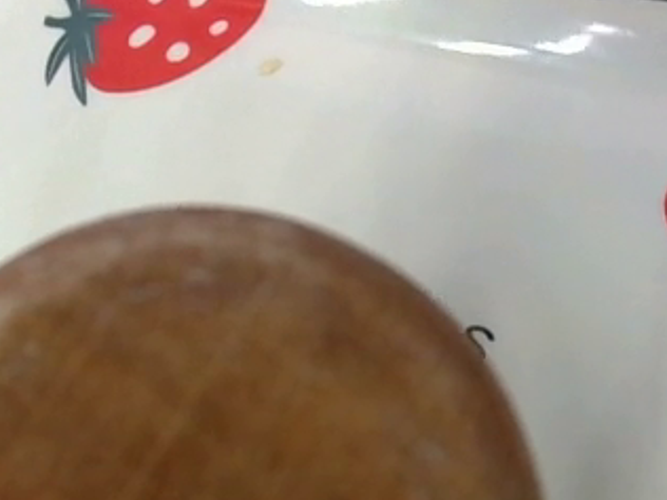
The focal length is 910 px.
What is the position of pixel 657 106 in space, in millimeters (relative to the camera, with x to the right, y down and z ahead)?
(83, -37, 253)

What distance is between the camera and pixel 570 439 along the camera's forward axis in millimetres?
235

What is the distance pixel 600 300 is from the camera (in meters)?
0.24

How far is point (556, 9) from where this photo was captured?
0.865 feet

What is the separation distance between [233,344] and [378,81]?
237mm

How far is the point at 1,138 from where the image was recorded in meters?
0.32

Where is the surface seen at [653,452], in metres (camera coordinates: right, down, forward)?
(0.077, 0.050, 0.228)

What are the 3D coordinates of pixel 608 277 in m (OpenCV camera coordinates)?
(0.070, 0.008, 0.244)

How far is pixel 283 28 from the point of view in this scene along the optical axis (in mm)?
295

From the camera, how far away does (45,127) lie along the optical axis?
311 mm

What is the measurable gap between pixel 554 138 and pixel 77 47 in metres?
0.17

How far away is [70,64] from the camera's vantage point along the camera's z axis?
1.037 feet

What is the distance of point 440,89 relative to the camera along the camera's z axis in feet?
0.90

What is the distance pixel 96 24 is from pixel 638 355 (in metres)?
0.21

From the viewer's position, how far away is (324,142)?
0.28 meters
